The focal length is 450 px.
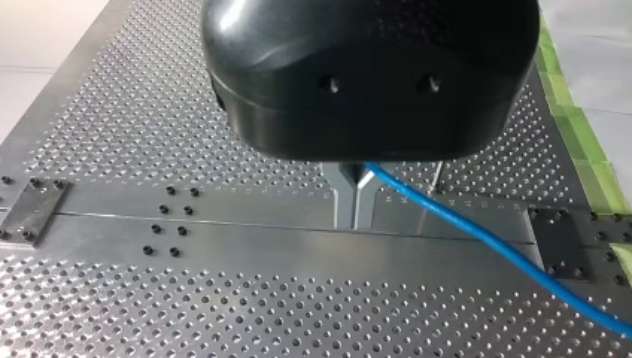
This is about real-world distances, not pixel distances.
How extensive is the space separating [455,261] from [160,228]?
34.6 cm

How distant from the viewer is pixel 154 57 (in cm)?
76.9

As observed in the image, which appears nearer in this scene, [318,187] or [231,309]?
[231,309]

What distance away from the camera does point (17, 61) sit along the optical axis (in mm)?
1607

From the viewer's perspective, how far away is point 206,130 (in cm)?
65.3

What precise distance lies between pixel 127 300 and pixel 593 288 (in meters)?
0.502

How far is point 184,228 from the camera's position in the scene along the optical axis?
53.5 centimetres

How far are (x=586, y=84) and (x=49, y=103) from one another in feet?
2.786

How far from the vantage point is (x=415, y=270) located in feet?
1.668

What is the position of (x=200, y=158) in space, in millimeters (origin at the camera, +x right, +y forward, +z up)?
(-164, 616, 47)

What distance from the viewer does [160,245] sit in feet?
1.715

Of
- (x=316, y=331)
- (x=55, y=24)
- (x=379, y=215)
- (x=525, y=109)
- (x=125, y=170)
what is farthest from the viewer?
(x=55, y=24)

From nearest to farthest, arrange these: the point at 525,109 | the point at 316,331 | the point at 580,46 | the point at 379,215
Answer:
the point at 316,331, the point at 379,215, the point at 525,109, the point at 580,46

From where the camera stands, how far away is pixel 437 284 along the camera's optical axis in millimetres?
498

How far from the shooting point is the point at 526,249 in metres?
0.530

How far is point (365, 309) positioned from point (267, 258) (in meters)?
0.124

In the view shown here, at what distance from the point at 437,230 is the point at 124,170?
1.343ft

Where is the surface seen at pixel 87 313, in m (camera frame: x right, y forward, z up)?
(-0.240, 0.466, -0.124)

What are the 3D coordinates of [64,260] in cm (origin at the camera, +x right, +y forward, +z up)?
(-28.6, 50.7, -7.5)

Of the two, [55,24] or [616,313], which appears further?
[55,24]

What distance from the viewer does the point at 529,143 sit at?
647 millimetres

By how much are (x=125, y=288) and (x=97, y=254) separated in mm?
61

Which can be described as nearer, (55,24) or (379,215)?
(379,215)
